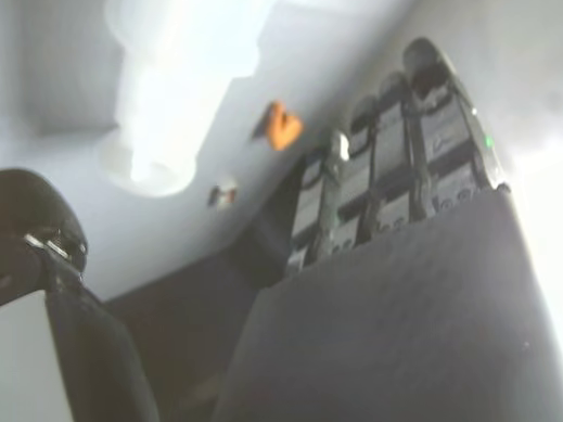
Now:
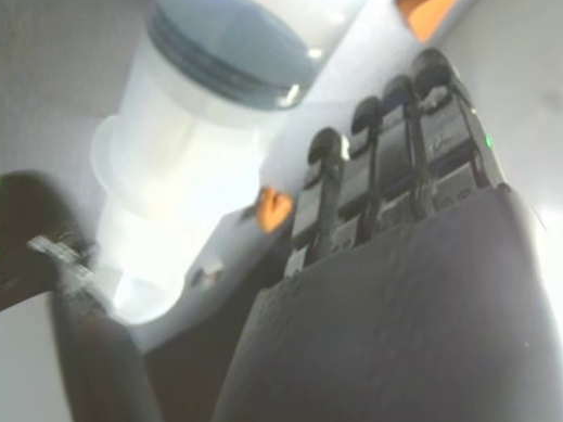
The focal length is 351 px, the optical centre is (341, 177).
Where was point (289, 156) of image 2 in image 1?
[295, 71]
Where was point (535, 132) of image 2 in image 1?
[544, 58]
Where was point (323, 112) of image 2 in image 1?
[328, 23]
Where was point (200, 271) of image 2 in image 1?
[215, 189]
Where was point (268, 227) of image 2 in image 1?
[279, 144]
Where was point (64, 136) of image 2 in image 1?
out of view
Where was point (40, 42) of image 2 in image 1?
out of view
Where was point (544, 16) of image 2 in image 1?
out of view
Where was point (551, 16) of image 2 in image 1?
out of view
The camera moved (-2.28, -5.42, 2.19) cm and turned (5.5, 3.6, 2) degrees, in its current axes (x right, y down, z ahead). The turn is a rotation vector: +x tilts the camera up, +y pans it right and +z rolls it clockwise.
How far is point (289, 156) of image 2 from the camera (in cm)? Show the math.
Match in image 1: (295, 71)
Lens distortion: small
Corrected for the turn = (295, 71) rotated by (-5.5, -3.6, -2) degrees = (271, 108)
Shift in y = 108 - 156 = -48 px
Pixels from centre = 108 - 177 = -69 px
Depth = (focal length * move down - pixels from centre * move ahead) / shift = (351 * (-5.42) - (-69) * 2.19) / (-48) = (-1902.42 - (-151.11)) / (-48) = -1751.31 / (-48) = 36.5 cm
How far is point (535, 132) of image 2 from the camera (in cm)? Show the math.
Match in image 1: (544, 58)
Lens distortion: small
Corrected for the turn = (544, 58) rotated by (-5.5, -3.6, -2) degrees = (507, 92)
Shift in y = 92 - 132 = -40 px
Pixels from centre = 92 - 177 = -85 px
Depth = (focal length * move down - pixels from centre * move ahead) / shift = (351 * (-5.42) - (-85) * 2.19) / (-40) = (-1902.42 - (-186.15)) / (-40) = -1716.27 / (-40) = 42.9 cm
